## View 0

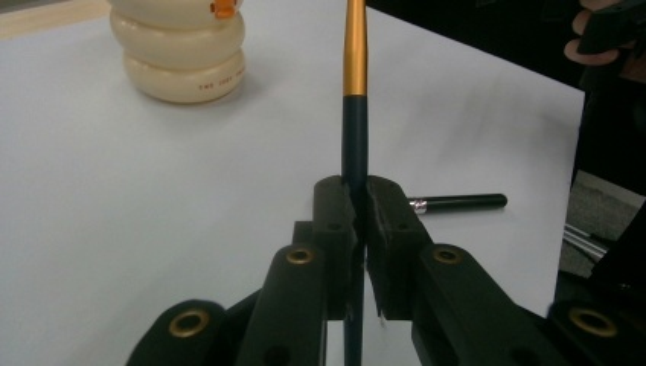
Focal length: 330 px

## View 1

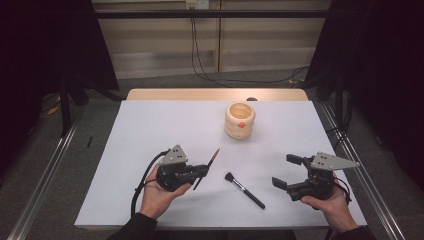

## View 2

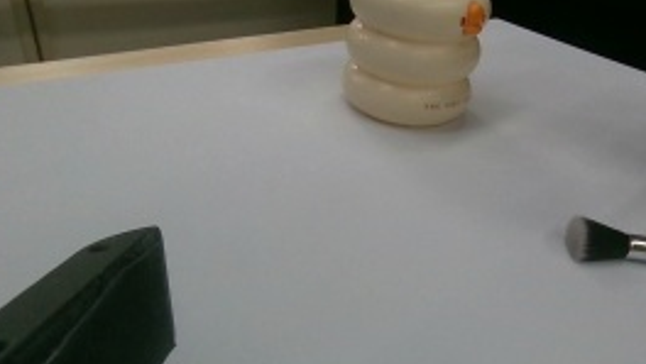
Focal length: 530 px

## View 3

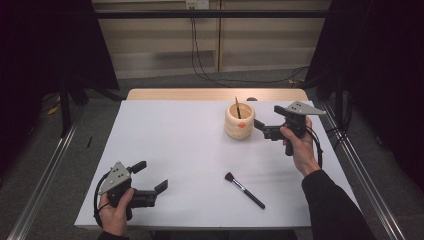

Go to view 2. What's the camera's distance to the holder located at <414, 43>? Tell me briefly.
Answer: It's 36.2 cm away.
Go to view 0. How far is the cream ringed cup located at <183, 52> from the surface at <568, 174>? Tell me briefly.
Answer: Just about 35.3 cm.
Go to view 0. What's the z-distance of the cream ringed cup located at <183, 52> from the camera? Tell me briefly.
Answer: I'd say 24.4 cm.
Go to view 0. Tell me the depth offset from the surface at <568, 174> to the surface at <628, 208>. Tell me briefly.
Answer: Roughly 110.8 cm farther from the camera.
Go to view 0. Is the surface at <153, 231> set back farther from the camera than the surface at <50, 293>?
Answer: yes
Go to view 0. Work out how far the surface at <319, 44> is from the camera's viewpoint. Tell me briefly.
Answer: The camera is 40.0 cm from the surface at <319, 44>.
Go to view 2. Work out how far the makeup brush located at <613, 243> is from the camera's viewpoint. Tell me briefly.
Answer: 26.7 cm or so.
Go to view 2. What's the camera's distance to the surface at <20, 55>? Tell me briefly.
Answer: The camera is 144.3 cm from the surface at <20, 55>.
